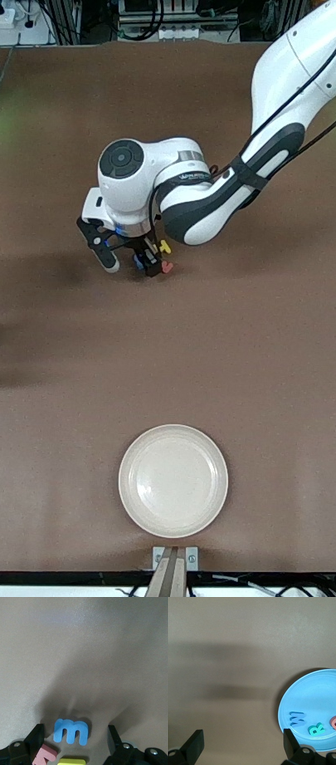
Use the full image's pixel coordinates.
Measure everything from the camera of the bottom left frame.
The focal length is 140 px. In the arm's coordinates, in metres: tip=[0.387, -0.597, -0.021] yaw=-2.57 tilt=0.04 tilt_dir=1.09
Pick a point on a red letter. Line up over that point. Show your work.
Red letter: pixel (45, 754)
Where the gripper would land: (75, 733)
Error right in the picture ≈ -0.031 m
Error up in the picture ≈ -0.013 m
Picture right, in the arm's axes = (cos(yaw), sin(yaw)) = (cos(-2.57), sin(-2.57)) = (-0.841, -0.541)
Picture up, in the arm's axes = (-sin(yaw), cos(yaw)) = (0.541, -0.841)
Move = error right · picture right + error up · picture up = -0.031 · (-0.841, -0.541) + (-0.013) · (0.541, -0.841) = (0.019, 0.028) m
Target = tip + move = (0.387, -0.597) + (0.019, 0.028) = (0.406, -0.569) m
Length of the move = √(0.019² + 0.028²) = 0.034 m
Lined up before moving (within 0.02 m)? 0.034 ≥ 0.02, so no
